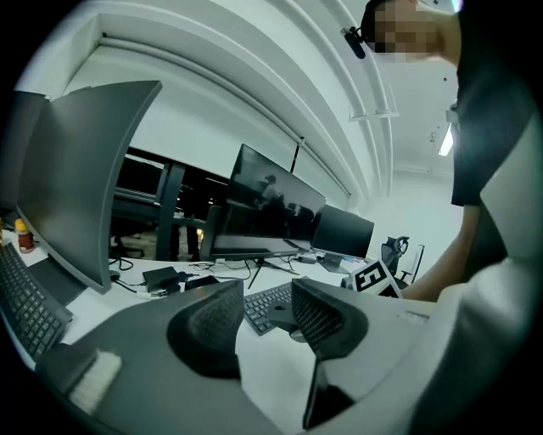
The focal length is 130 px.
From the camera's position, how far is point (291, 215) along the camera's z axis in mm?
578

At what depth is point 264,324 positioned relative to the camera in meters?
0.273

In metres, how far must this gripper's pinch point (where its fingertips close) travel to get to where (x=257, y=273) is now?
0.479

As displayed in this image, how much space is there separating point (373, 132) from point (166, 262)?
9.527 feet

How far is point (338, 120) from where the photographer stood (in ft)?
3.178

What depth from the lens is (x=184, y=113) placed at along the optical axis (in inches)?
19.98

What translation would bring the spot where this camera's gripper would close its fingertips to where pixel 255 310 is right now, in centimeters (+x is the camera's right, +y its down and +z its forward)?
(-5.4, 21.3, 20.4)

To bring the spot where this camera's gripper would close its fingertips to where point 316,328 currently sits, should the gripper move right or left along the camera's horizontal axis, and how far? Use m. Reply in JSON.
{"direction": "right", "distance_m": 0.020}

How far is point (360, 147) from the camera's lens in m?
1.477

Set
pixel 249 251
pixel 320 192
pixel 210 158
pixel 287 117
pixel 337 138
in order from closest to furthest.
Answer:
pixel 249 251, pixel 210 158, pixel 287 117, pixel 337 138, pixel 320 192

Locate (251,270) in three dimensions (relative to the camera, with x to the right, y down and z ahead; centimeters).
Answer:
(-9.5, 25.0, 55.9)

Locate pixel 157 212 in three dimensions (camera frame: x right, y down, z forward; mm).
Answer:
(-646, -20, 579)

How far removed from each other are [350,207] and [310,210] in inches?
82.22

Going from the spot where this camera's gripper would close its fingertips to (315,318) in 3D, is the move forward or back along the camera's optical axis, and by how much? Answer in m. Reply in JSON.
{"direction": "back", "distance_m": 0.044}

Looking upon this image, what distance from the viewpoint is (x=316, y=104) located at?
2.712 feet

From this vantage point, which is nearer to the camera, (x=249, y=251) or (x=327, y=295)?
(x=327, y=295)

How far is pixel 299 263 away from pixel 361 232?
553 millimetres

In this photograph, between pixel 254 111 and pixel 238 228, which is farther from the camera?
pixel 254 111

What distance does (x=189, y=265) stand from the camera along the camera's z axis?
0.429 meters

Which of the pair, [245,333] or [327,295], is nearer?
[327,295]

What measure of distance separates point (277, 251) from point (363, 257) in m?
0.827

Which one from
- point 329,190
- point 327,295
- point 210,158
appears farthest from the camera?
point 329,190

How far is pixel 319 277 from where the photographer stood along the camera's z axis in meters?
0.685

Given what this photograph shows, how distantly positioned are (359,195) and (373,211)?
3.017 ft

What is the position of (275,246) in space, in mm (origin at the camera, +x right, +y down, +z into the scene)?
(14, 135, 560)

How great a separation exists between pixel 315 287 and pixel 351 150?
176.4 cm

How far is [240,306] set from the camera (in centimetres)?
9.0
